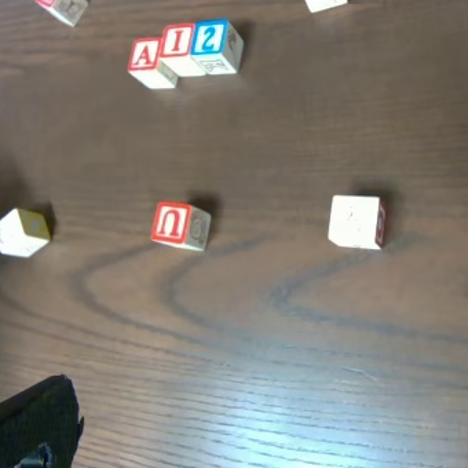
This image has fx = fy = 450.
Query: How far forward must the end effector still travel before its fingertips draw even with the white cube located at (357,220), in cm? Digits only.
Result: 19.1
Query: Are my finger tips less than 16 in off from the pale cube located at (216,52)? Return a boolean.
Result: True
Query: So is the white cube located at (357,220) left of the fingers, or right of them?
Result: right
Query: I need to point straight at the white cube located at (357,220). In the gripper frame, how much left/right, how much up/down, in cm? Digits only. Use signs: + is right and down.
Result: 4.2, 3.1
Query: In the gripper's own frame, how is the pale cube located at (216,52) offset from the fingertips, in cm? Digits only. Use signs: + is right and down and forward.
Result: -5.7, -6.4, 30.2
